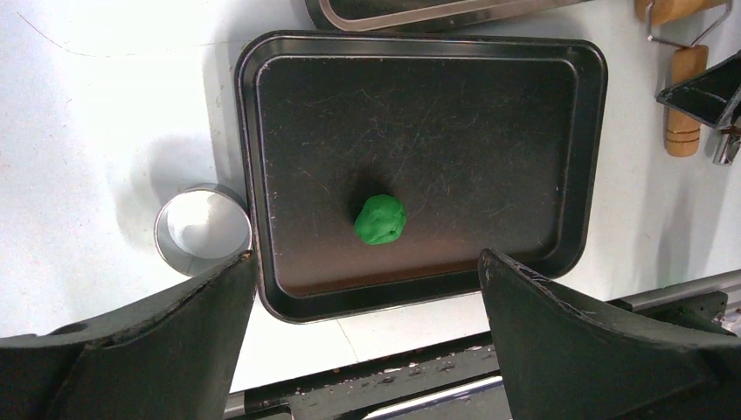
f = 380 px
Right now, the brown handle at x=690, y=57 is 450 mm from the gripper tips.
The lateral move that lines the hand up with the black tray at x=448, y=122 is 74 mm to the right.
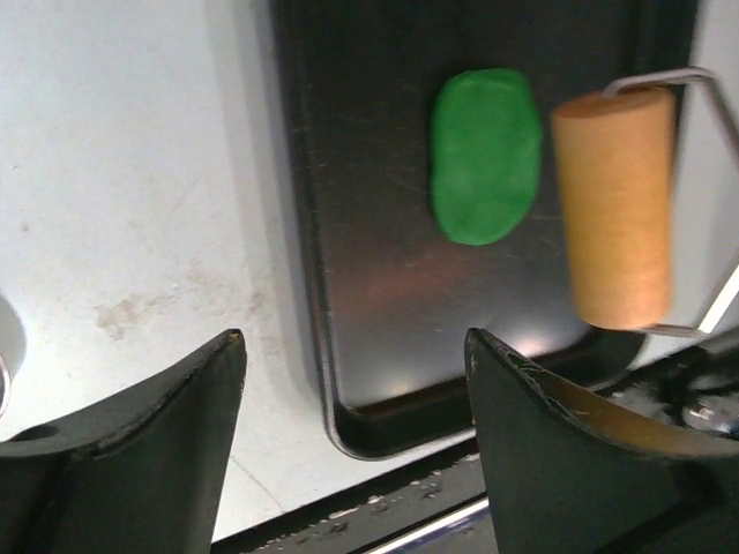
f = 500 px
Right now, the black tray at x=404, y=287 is 150 mm from the gripper tips.
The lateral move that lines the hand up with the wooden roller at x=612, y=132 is 93 mm to the right.
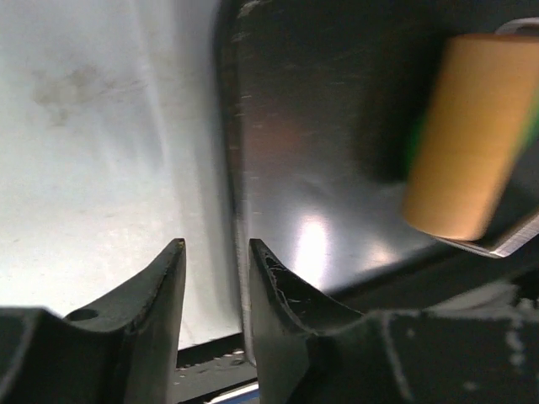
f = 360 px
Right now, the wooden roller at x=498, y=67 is 141 mm from the gripper tips.
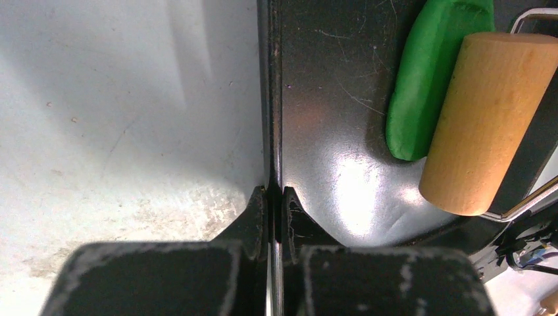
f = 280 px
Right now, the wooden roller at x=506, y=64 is 121 mm from the gripper tips.
